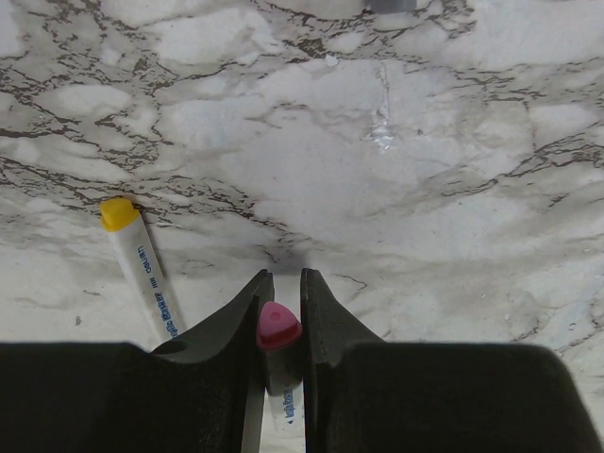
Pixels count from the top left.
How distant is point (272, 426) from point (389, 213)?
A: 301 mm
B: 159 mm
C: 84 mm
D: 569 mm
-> B
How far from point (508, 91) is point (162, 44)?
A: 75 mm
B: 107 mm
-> B
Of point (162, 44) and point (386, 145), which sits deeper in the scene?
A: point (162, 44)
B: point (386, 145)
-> B
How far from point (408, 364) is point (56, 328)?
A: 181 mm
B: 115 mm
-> A
